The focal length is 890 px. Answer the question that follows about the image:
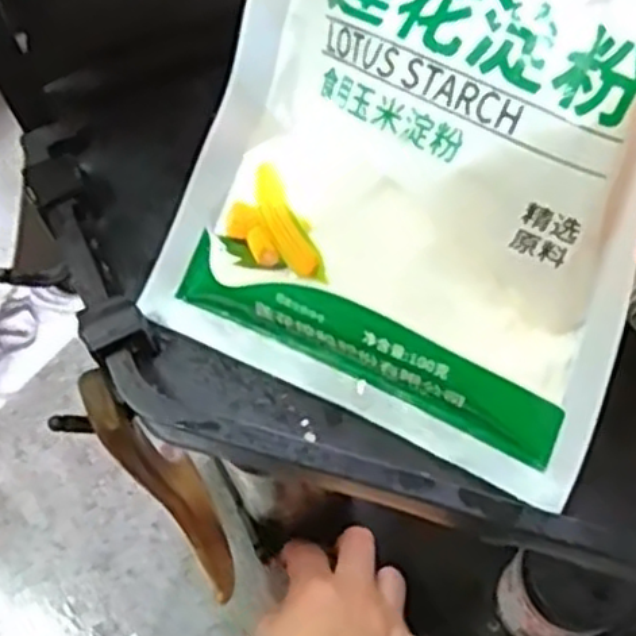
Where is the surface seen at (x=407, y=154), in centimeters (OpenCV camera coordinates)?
(2.0, -3.6, 19.8)

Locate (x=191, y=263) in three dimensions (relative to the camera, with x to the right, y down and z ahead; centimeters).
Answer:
(-3.4, -1.4, 24.4)

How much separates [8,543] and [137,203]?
0.365 m

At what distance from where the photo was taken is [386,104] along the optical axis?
0.199 metres

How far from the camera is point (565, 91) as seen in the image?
180 millimetres

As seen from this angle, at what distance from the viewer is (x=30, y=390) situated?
59.0cm

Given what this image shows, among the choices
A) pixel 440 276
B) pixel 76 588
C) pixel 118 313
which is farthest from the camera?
pixel 76 588

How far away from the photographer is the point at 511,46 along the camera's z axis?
0.185 metres

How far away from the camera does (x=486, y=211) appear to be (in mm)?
195

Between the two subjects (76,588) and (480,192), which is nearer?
(480,192)

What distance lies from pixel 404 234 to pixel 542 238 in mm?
32

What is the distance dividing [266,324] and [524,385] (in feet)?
0.230

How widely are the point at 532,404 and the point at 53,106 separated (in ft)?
0.539

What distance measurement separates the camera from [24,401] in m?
0.586

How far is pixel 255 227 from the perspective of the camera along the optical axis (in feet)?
0.742

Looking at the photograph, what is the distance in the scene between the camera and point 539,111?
0.182 m

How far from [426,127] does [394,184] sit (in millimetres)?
15

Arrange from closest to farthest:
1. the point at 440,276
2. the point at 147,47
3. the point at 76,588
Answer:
the point at 440,276 → the point at 147,47 → the point at 76,588

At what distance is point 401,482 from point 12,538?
0.403 metres

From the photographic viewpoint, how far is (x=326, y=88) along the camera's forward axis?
214 millimetres

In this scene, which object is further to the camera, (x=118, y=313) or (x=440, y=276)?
(x=118, y=313)

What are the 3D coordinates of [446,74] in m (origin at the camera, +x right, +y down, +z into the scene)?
(0.028, -0.053, 0.192)

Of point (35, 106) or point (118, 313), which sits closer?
point (118, 313)
